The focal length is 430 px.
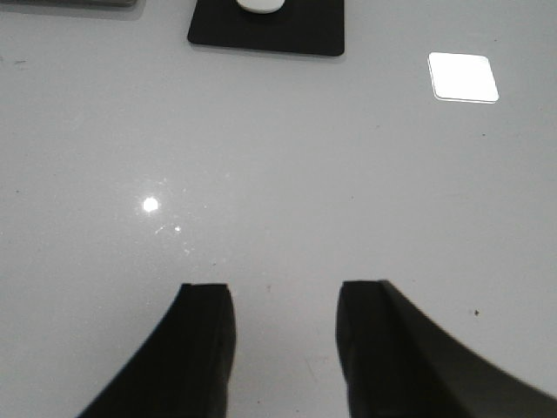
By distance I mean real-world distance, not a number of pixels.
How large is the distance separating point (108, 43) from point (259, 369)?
1.159 feet

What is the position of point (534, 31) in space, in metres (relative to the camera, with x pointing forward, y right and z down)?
(0.490, 0.294, -0.190)

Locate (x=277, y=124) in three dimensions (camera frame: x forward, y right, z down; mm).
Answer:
(398, 1, -70)

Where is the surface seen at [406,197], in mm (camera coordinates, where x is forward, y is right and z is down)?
(362, 110, -2)

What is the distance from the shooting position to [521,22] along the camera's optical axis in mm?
498

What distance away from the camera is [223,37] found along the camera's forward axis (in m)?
0.454

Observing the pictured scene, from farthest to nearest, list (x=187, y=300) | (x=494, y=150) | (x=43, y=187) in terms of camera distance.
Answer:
(x=494, y=150) → (x=43, y=187) → (x=187, y=300)

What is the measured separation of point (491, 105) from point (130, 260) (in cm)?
36.3

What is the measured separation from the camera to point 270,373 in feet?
0.931

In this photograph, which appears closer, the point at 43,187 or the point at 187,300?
the point at 187,300

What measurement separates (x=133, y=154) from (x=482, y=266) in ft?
0.978

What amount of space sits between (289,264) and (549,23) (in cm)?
43.6

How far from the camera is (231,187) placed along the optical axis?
35.8 centimetres

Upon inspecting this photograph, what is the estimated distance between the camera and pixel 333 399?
0.277 meters

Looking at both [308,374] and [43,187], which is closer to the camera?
[308,374]

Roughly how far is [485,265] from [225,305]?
0.291 m

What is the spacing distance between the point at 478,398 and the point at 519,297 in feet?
0.984

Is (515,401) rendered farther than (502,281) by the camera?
No

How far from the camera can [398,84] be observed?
433mm

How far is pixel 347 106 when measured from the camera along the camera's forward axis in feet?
1.357

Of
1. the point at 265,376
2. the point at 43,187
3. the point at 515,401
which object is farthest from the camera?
the point at 43,187

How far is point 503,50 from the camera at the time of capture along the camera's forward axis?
46.9 centimetres

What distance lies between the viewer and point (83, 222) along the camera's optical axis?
13.17 inches
